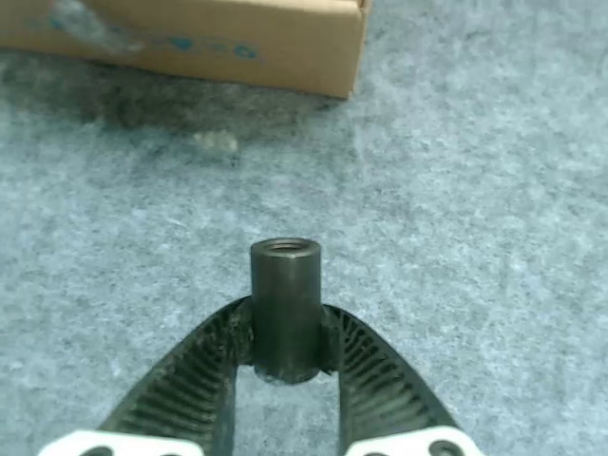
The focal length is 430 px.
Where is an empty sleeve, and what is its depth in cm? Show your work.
Location: (286, 286)
Endpoints: (284, 238), (289, 383)
Size in the image = √((289 − 284)² + (383 − 238)²) = 145 px
True size ≈ 3.7 cm
Depth = focal length × true size ÷ size in the image = 430 × 3.7 ÷ 145 = 11.0 cm
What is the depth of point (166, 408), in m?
0.082
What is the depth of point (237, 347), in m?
0.107
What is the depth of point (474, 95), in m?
0.170
